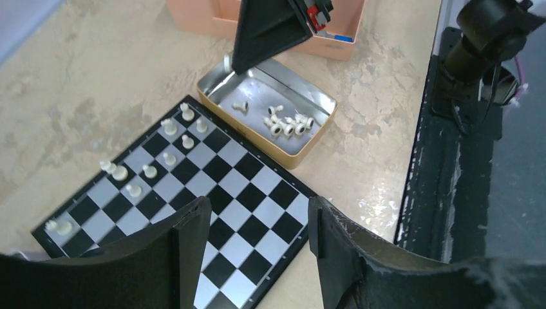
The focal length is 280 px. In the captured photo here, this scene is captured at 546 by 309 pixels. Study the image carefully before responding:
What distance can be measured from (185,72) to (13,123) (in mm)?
278

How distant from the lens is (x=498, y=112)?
1.452 ft

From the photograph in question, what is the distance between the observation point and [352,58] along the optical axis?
494 millimetres

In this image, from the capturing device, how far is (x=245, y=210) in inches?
14.56

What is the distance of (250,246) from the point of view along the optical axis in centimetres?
35.2

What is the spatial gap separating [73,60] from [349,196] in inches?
20.69

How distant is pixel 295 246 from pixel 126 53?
441mm

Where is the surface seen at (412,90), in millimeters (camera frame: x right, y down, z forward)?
(231, -114, 470)

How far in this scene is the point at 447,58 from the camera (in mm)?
457

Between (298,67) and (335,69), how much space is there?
6.4 centimetres

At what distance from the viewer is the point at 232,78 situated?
1.512ft

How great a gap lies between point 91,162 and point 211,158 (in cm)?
18.4

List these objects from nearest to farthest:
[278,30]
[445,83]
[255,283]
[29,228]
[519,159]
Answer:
[278,30]
[255,283]
[29,228]
[519,159]
[445,83]

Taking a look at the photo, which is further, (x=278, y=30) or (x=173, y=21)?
(x=173, y=21)

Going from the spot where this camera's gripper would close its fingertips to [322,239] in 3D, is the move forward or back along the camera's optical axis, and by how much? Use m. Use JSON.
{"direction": "back", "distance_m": 0.031}

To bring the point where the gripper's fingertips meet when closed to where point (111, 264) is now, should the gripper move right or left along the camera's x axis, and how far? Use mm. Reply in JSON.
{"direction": "left", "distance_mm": 28}

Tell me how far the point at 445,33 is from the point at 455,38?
0.067ft

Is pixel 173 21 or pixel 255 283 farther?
pixel 173 21

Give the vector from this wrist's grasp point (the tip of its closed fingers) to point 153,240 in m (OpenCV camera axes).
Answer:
(-0.030, 0.001, -0.063)

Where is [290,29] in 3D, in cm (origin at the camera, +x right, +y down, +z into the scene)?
(1.1, -10.8, 23.4)

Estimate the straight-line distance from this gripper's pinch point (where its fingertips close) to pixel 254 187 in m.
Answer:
0.236

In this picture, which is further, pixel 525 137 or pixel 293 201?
pixel 525 137

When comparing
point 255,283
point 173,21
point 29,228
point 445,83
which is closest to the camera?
point 255,283

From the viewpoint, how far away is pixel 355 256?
0.243ft

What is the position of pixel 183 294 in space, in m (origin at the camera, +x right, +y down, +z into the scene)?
(-0.034, 0.051, 0.102)

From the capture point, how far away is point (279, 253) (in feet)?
1.145

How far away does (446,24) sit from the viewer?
52.7 centimetres
